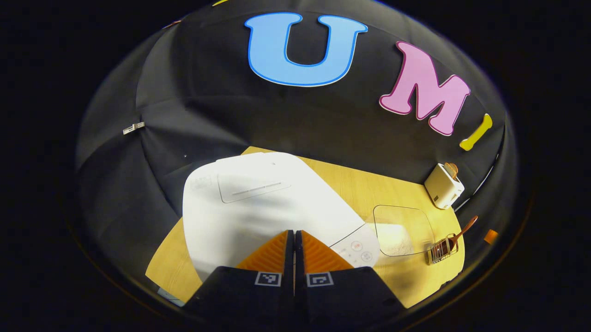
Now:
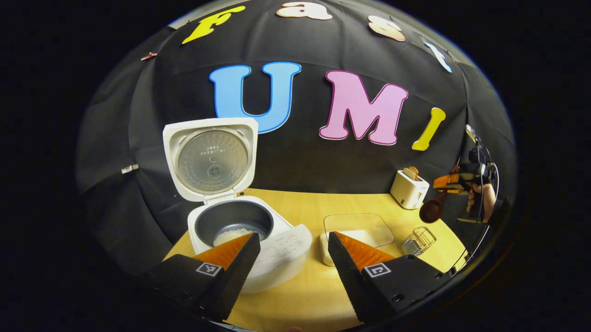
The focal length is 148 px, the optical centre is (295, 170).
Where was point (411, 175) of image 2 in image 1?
[451, 173]
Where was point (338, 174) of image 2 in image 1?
[384, 153]
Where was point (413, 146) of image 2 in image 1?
[461, 144]
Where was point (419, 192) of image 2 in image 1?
[454, 194]
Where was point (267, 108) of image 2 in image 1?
[320, 58]
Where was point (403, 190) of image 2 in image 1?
[440, 186]
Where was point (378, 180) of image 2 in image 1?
[418, 169]
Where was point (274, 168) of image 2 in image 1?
[312, 130]
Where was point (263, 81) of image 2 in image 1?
[318, 31]
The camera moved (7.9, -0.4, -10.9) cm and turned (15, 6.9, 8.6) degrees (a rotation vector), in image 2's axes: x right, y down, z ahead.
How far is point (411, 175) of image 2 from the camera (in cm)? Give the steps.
Same point in image 1: (451, 173)
Lens distortion: too large to triangulate
Depth by eye ≈ 56.4 cm
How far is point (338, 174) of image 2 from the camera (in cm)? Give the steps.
Same point in image 1: (384, 153)
Lens distortion: too large to triangulate
Depth by eye ≈ 63.8 cm
